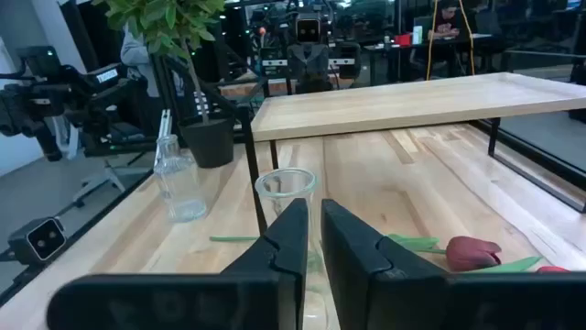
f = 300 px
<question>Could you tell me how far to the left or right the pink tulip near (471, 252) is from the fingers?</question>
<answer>16.2 cm to the right.</answer>
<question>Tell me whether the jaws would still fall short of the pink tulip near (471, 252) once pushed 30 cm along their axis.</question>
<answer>No.</answer>
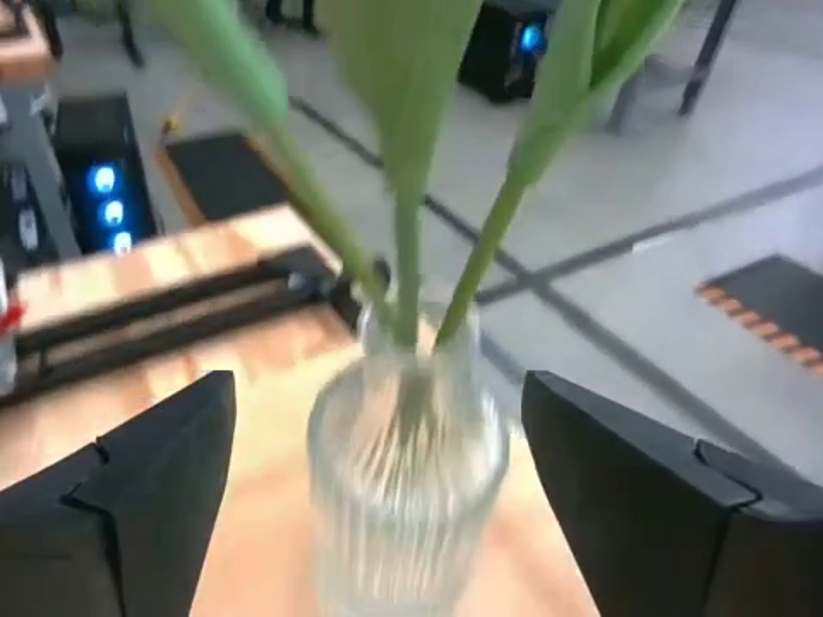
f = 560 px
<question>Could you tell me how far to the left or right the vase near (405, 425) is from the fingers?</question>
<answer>0.6 cm to the right.</answer>
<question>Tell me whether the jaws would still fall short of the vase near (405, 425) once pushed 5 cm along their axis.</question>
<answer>No.</answer>
